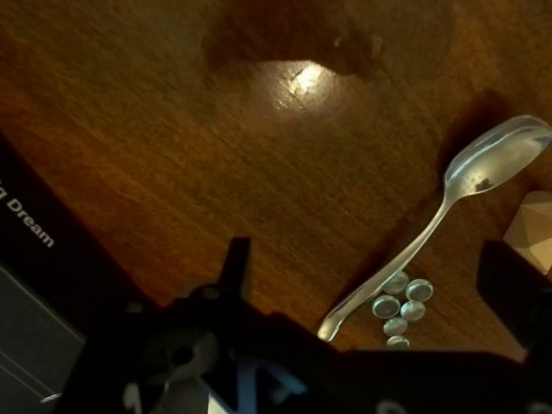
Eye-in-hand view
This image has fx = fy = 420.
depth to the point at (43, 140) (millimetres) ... 230
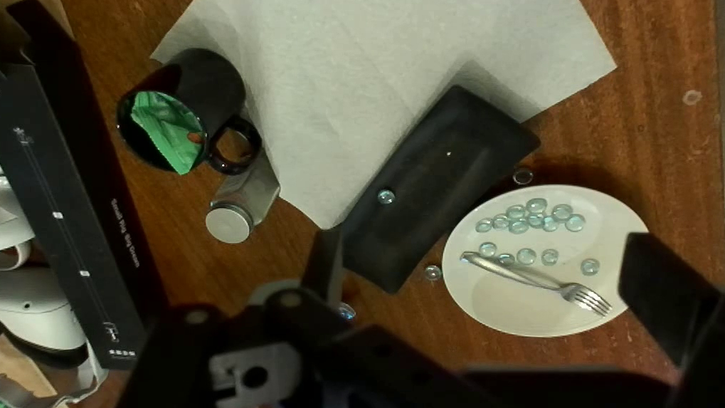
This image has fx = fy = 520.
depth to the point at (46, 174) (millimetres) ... 542
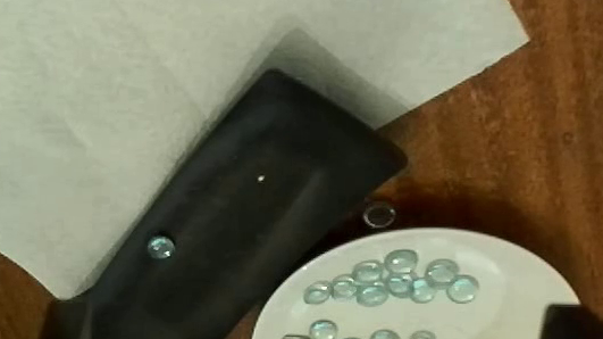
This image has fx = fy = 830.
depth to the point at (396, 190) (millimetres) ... 544
